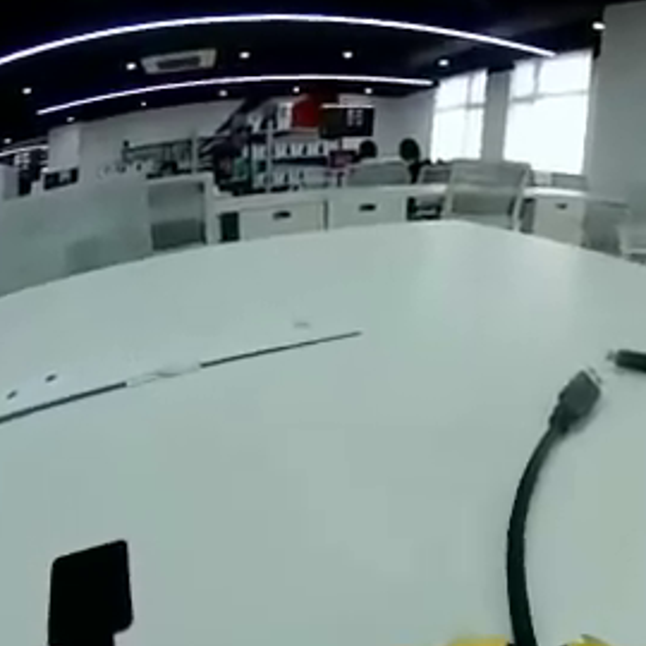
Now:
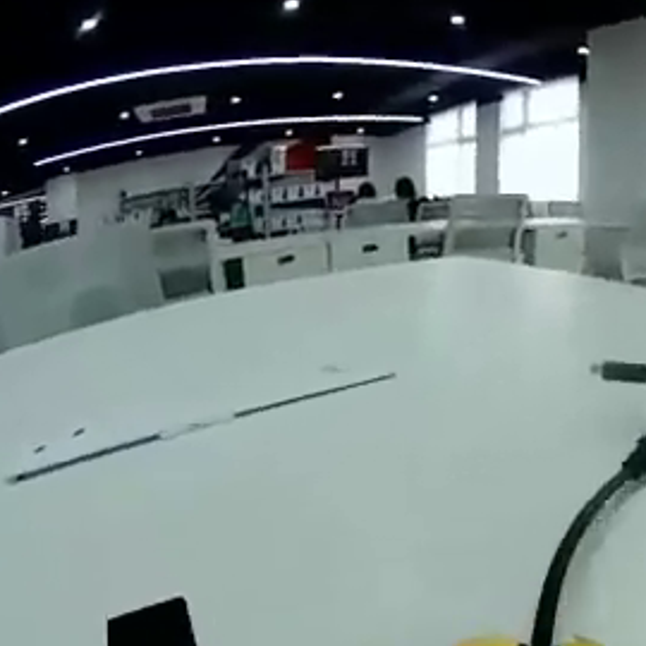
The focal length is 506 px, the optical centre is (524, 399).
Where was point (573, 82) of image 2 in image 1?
[585, 56]
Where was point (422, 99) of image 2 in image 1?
[432, 63]
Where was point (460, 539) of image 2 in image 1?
[401, 498]
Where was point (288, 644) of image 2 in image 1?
[216, 593]
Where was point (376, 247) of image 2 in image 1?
[374, 207]
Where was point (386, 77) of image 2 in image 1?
[398, 40]
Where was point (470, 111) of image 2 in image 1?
[480, 78]
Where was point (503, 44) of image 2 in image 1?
[518, 14]
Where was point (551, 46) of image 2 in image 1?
[566, 20]
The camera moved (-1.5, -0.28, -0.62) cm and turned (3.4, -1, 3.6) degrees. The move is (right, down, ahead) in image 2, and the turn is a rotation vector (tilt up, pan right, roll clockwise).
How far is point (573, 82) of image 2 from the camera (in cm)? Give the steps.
In image 1: (585, 56)
Lens distortion: too large to triangulate
Depth by eye ≈ 495.0 cm
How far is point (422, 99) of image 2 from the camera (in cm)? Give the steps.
In image 1: (432, 63)
Lens distortion: too large to triangulate
Depth by eye ≈ 551.8 cm
